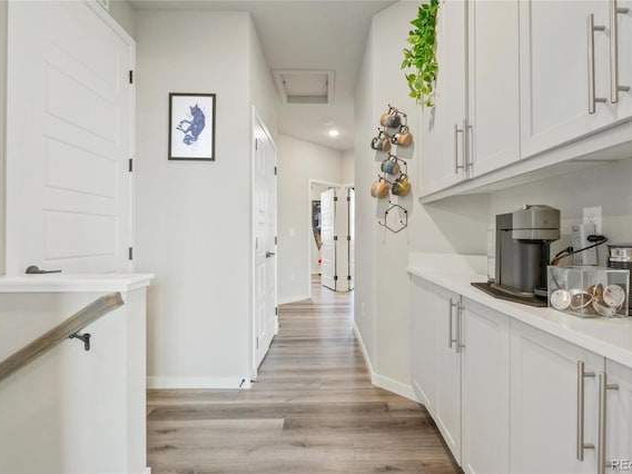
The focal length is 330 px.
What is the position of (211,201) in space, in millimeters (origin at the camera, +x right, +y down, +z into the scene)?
(-802, -271, 2585)

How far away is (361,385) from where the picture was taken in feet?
8.19

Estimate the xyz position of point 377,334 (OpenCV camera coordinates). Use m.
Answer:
(0.46, 0.73, 2.45)

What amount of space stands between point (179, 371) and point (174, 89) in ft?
7.10

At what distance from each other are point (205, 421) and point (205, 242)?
48.5 inches

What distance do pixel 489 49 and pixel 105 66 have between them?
2.32 metres

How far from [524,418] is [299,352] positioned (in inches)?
95.0

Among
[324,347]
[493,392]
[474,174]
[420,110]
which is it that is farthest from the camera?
[324,347]

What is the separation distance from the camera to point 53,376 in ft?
4.52

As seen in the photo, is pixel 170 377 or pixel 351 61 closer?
pixel 170 377

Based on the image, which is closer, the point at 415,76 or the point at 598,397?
the point at 598,397

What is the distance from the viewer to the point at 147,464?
67.5 inches

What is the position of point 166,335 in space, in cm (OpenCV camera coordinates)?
(-114, 75, 257)

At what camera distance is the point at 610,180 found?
1.13 m

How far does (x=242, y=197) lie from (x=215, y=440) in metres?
1.62

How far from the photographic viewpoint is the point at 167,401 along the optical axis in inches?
93.0

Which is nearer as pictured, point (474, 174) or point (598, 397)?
point (598, 397)

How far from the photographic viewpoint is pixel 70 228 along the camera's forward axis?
1.90 metres

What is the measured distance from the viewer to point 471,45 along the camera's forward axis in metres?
1.51

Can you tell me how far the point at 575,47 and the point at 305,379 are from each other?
8.27 ft

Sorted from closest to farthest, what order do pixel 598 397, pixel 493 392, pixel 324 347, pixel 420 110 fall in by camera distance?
pixel 598 397
pixel 493 392
pixel 420 110
pixel 324 347

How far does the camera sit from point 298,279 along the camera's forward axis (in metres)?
5.60

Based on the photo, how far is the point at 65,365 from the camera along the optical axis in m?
1.38
